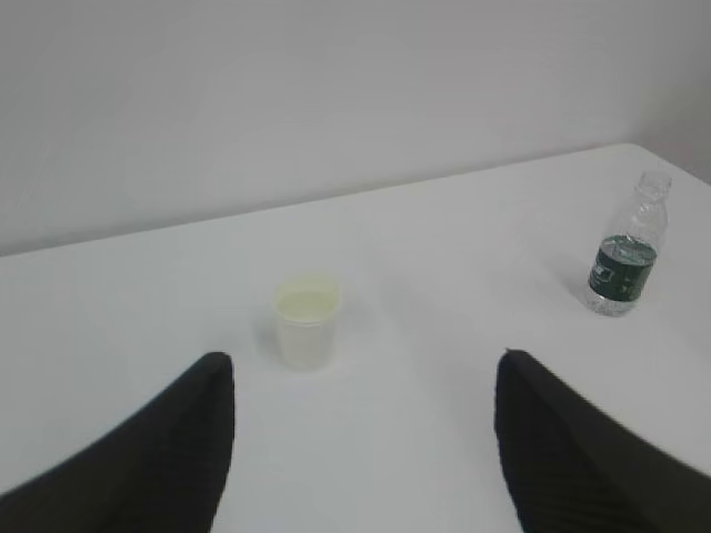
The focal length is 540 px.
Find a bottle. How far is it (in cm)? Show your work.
Position in the image: (628, 252)
Edge pixels: (600, 314), (663, 174)
Size in the image = sqrt((663 - 600)^2 + (314 - 174)^2) = 154 px
Physical size: about 17.3 cm
Depth = focal length * physical size / size in the image = 540 * 17.3 / 154 = 60.7 cm
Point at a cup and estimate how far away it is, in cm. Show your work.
Position in the image: (307, 300)
Edge pixels: (307, 274), (307, 369)
Size in the image = 369 - 274 = 95 px
Physical size: about 9.7 cm
Depth = focal length * physical size / size in the image = 540 * 9.7 / 95 = 55.1 cm
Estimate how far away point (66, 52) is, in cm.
61.2
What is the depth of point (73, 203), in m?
0.727
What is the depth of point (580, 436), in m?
0.083
